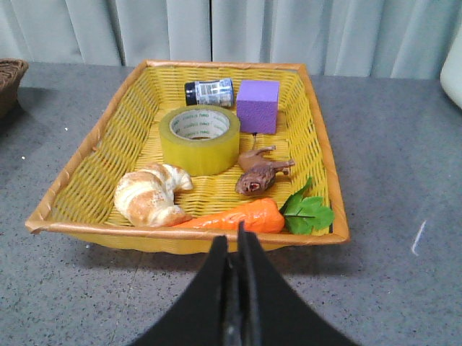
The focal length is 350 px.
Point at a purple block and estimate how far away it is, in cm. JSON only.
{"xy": [258, 106], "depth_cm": 51.7}
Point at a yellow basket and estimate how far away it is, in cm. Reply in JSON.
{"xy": [97, 140], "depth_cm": 45.3}
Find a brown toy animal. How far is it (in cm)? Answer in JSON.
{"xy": [261, 174], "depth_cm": 42.1}
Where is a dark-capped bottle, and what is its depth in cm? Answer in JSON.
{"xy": [210, 93], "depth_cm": 57.3}
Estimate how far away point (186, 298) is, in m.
0.077
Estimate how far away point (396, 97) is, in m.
0.674
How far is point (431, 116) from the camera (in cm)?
62.0
